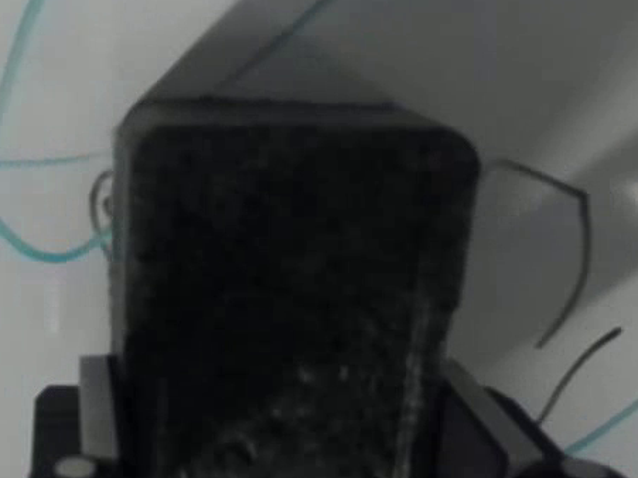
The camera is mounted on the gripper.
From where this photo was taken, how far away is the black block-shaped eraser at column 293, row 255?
Approx. 141 mm
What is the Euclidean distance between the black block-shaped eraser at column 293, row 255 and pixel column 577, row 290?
Approx. 67 mm
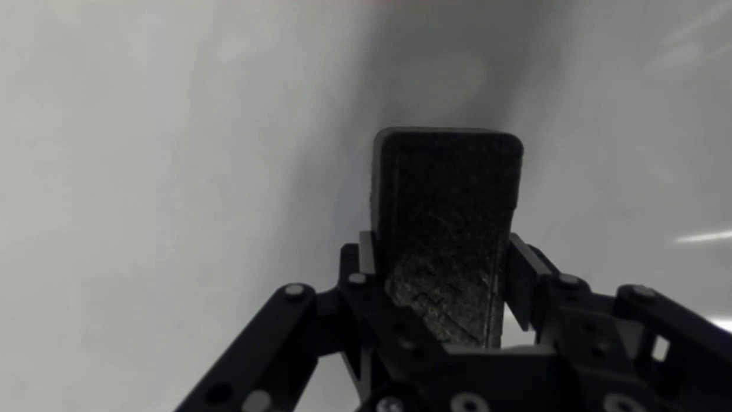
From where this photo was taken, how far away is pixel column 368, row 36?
Approx. 227 mm
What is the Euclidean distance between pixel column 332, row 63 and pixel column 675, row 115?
Approx. 218 mm
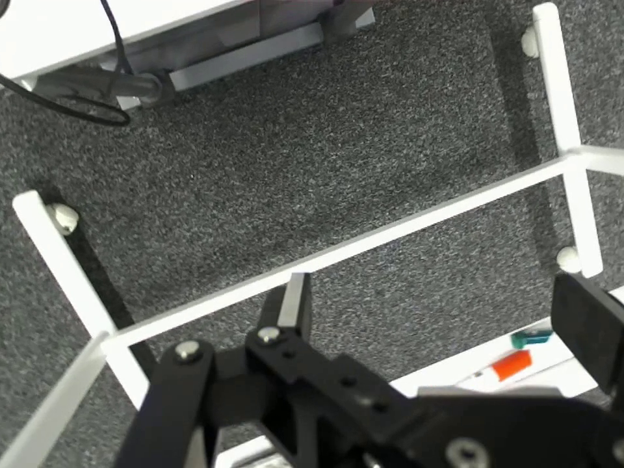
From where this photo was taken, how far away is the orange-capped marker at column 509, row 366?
Approx. 458 mm
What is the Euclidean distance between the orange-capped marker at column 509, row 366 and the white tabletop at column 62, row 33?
Approx. 509 mm
